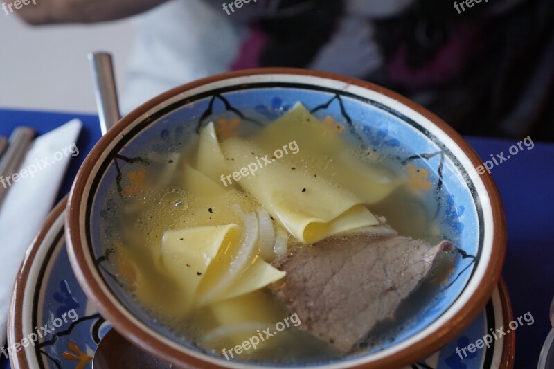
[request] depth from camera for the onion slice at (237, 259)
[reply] 12.9 in
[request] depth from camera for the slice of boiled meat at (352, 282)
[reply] 12.7 in
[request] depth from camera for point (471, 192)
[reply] 12.8 in
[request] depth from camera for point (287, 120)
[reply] 15.0 in
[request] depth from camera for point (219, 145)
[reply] 14.7 in
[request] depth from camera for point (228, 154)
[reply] 14.7 in
